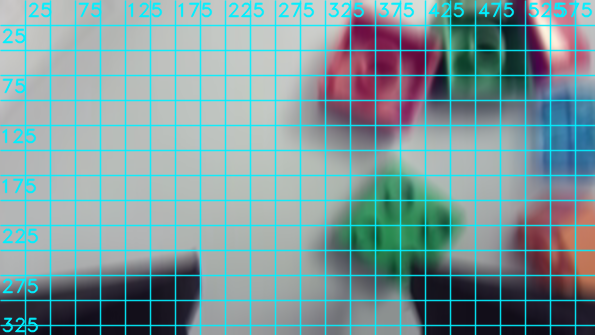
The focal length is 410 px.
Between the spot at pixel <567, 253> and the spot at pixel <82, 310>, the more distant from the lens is the spot at pixel <567, 253>.
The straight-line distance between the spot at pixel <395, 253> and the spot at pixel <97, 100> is 13 cm.
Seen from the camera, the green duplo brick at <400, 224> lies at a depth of 13 cm.
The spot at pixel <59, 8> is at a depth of 15 cm.
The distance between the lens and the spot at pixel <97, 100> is 15 cm.
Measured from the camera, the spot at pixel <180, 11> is 15 cm away.
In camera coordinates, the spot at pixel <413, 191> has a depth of 12 cm.
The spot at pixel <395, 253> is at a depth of 13 cm.
